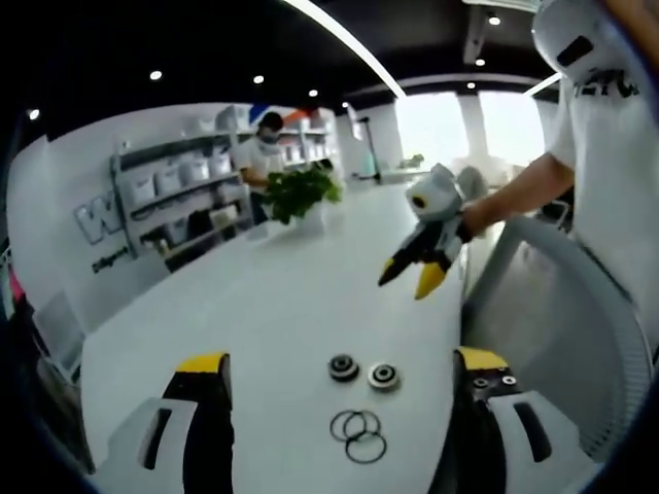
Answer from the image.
> Does the point at (x=378, y=149) fall at a range of less than 10 feet from the camera?
no
> Depth to the point at (x=447, y=151), please. Give it in feet. A rough figure will do. Digits only.
14
> Say whether the point at (x=371, y=108) is located less than 21 feet from the camera that shot this.
yes
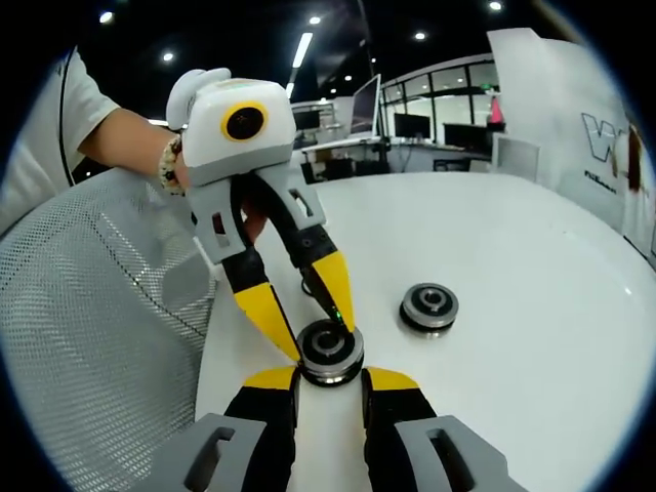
> Does the point at (x=331, y=369) fall at a range of less than 0.9 feet from the camera?
yes
> Depth to the point at (x=442, y=113), please. Give it in feet. A rough figure will do. Digits only.
9
> Say whether the point at (x=489, y=369) is located less than 0.26 feet from the camera that shot this.
no
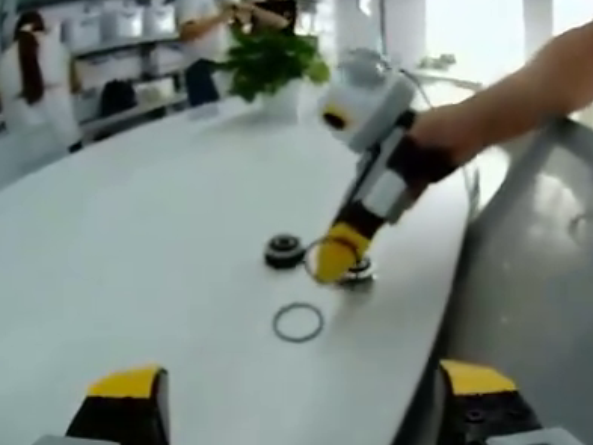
> Does the point at (x=138, y=73) fall at a range of less than 6 feet from the camera?
no
> Depth to the point at (x=138, y=2), please. Give it in feet. A rough figure will do. Digits only.
7
> Say whether the point at (x=202, y=429) is located less than 1 foot from the camera that shot this.
yes
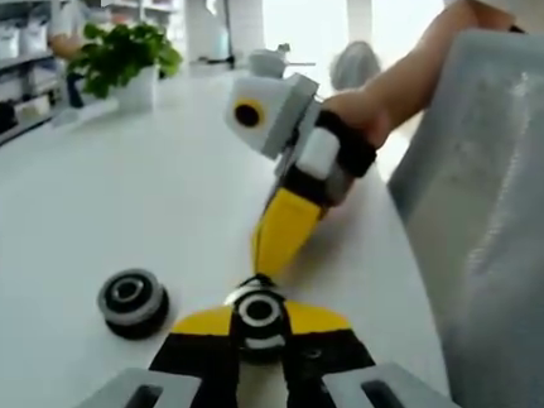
> Does the point at (x=206, y=90) fall at a range of less than 2 feet from the camera?
no
> Depth to the point at (x=321, y=54), please. Give it in feet. A rough figure will do. Digits only.
15
> Say whether the point at (x=258, y=29) is located less than 20 feet from the camera that shot this.
yes
